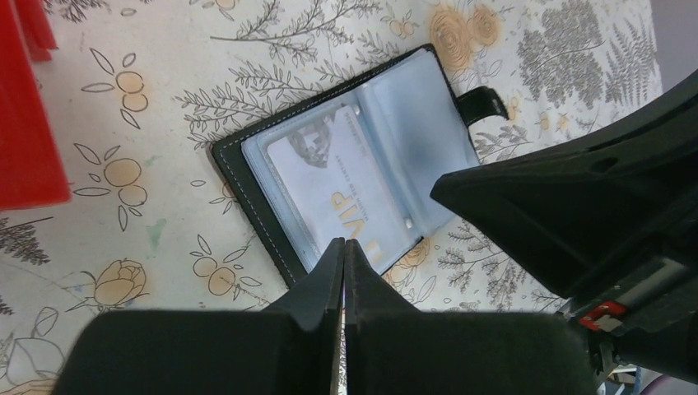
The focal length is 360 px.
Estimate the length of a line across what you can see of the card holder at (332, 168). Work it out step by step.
True size ≈ 10.0 cm
Edge pixels: (337, 86), (411, 246)
Size in pixels = sqrt((411 - 337)^2 + (246 - 86)^2) = 176 px
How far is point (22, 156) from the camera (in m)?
0.09
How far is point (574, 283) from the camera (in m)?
0.16
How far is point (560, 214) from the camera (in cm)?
15.5
